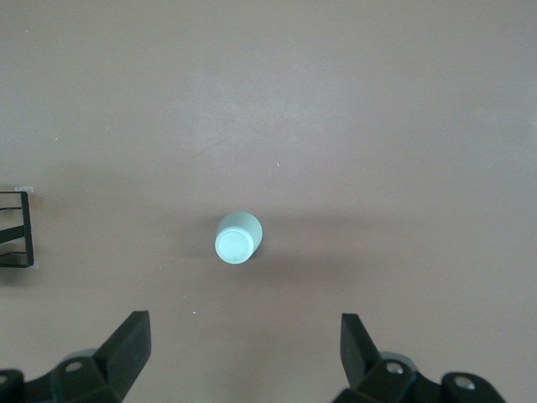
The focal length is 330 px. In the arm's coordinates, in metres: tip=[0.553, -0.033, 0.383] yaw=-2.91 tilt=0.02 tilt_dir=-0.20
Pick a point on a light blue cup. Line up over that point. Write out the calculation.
Light blue cup: at (239, 234)
Going straight down, the gripper lands at: (266, 213)
Offset right in the image ≈ -0.038 m
Offset up in the image ≈ -0.019 m
Image right, in the arm's axes = (cos(yaw), sin(yaw)) = (cos(-2.91), sin(-2.91)) = (-0.973, -0.230)
Image up, in the arm's axes = (-sin(yaw), cos(yaw)) = (0.230, -0.973)
Move = offset right * image right + offset up * image up = -0.038 * (-0.973, -0.230) + (-0.019) * (0.230, -0.973) = (0.033, 0.027) m
Goal = tip + move = (0.553, -0.033) + (0.033, 0.027) = (0.586, -0.006) m
Distance to move = sqrt(0.033^2 + 0.027^2) = 0.043 m
Lined up before moving (within 0.02 m)? 0.043 >= 0.02, so no
